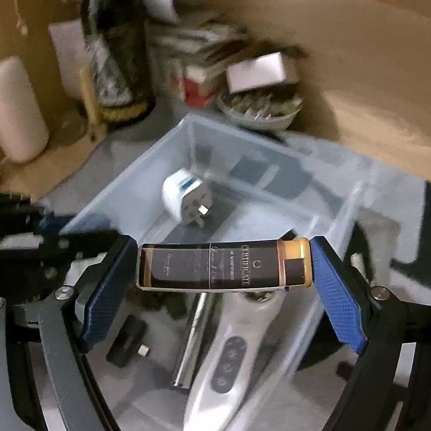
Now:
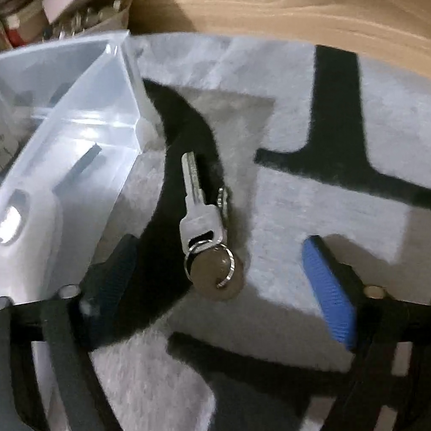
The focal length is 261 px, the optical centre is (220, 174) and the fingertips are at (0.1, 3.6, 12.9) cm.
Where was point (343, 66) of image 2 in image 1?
out of view
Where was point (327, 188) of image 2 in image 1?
[422, 289]
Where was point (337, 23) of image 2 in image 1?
out of view
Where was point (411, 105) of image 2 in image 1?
out of view
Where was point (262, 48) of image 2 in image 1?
[394, 179]
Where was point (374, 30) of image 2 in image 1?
out of view
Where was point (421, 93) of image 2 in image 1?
out of view
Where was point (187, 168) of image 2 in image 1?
[357, 265]
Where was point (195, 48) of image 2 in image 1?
[349, 162]
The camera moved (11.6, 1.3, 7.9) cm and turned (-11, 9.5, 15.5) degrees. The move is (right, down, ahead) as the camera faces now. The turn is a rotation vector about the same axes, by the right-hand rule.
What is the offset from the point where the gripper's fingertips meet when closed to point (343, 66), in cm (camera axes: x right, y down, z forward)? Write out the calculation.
In image 1: out of view, so can't triangulate
Estimated depth: about 19.3 cm
Right of the camera: about 10.5 cm
Down from the camera: about -9.3 cm
Offset = (right, down, depth) - fingertips = (10.5, -9.3, 19.3) - (0.1, 3.6, 12.9) = (10.4, -12.9, 6.4) cm
Between the fingers? no
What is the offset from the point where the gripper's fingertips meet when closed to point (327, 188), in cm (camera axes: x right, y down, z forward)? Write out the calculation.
In image 1: (422, 289)
Lens distortion: too large to triangulate
Estimated depth: about 13.9 cm
Right of the camera: about 6.0 cm
Down from the camera: about 0.8 cm
Offset = (right, down, depth) - fingertips = (6.0, 0.8, 13.9) - (0.1, 3.6, 12.9) = (5.9, -2.8, 1.0) cm
Between the fingers? no
